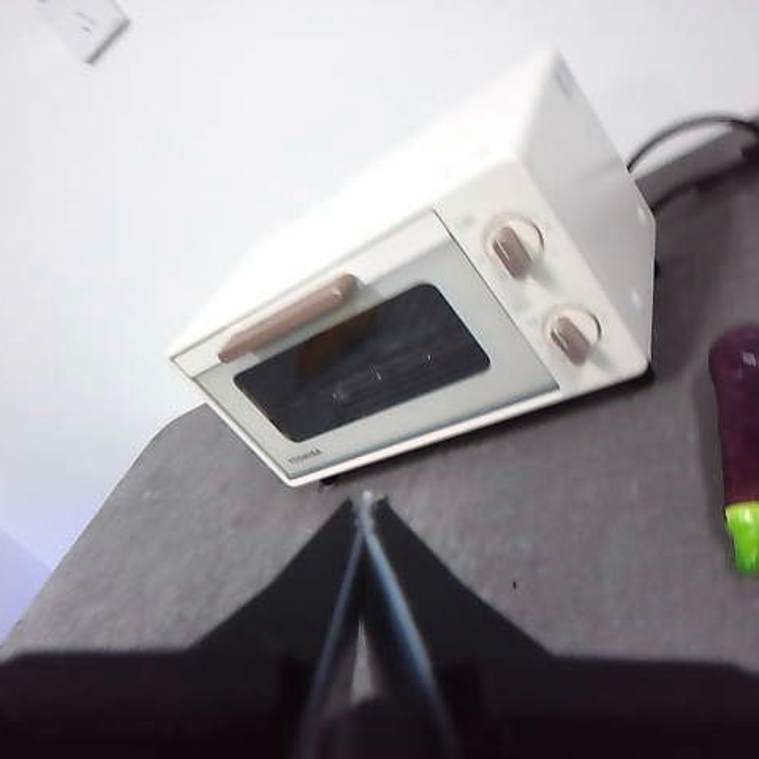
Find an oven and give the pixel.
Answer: 437,302
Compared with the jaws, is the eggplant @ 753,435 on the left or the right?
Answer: right
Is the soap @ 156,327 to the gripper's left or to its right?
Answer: Not found.
